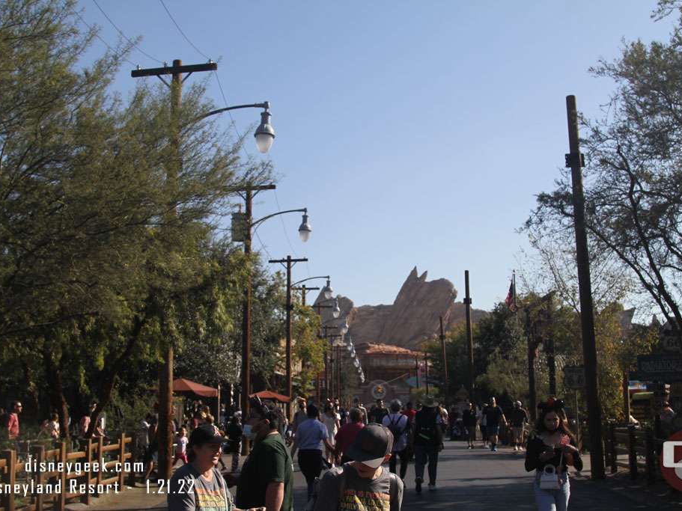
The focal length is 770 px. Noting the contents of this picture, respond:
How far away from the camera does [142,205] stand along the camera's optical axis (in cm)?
1251

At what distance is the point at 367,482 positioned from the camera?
4.43m

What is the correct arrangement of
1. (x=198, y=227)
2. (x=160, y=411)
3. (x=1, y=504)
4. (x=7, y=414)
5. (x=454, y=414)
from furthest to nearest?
(x=454, y=414)
(x=7, y=414)
(x=160, y=411)
(x=198, y=227)
(x=1, y=504)

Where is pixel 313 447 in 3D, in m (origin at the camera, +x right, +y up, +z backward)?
(-0.41, -2.86, -11.52)

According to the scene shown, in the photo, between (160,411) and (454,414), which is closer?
(160,411)

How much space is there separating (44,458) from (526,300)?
21905mm

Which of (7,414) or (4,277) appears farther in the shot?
(7,414)

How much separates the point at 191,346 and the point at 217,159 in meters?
21.1

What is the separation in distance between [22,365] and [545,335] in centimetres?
1746

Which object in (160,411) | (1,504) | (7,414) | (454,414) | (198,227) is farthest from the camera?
(454,414)

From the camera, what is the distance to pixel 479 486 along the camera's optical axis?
15.4 m

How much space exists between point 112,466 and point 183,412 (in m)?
20.6

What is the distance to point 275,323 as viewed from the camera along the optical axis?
4842 centimetres

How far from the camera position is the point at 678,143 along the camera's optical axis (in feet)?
46.2

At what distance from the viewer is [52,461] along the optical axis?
12.5 meters

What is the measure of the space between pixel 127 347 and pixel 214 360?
61.2 feet

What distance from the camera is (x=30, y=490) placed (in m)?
11.9

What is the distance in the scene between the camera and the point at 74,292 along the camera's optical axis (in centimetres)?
1238

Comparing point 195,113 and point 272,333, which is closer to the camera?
point 195,113

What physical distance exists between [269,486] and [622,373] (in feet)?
74.2

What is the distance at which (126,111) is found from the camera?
13692 millimetres

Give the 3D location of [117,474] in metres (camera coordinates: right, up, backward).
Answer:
(-4.63, -4.55, -16.07)

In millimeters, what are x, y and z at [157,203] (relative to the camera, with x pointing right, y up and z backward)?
(-2978, 839, -12573)
